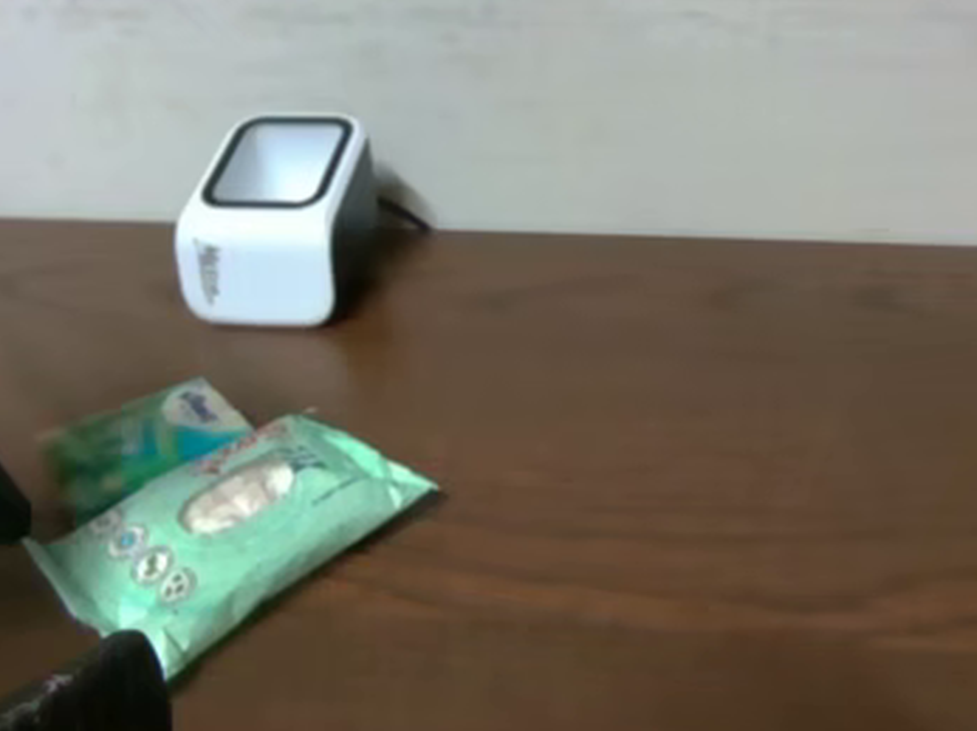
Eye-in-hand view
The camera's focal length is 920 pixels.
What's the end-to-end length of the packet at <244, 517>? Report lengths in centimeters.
Approx. 11.1 cm
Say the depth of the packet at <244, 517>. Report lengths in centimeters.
Approx. 32.7 cm
